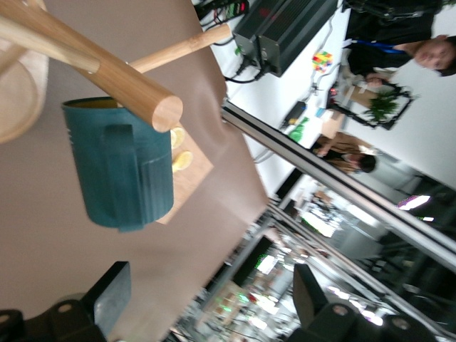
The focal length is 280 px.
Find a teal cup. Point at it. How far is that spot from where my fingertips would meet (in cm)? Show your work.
Where the fingertips would meet: at (212, 278), depth ≈ 16.4 cm
Teal cup: at (122, 156), depth ≈ 18.2 cm
Forward = object depth - fingertip depth = 18.2 - 16.4 = 1.8 cm
Right of the fingertips ≈ -6.0 cm
Down from the fingertips ≈ -7.4 cm
Straight-line distance = √(forward² + right² + down²) = √(1.8² + (-6.0)² + (-7.4)²) = 9.7 cm
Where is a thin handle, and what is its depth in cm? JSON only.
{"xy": [203, 39], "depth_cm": 19.9}
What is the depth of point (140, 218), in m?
0.21
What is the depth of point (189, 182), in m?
0.82
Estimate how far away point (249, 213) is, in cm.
166.1
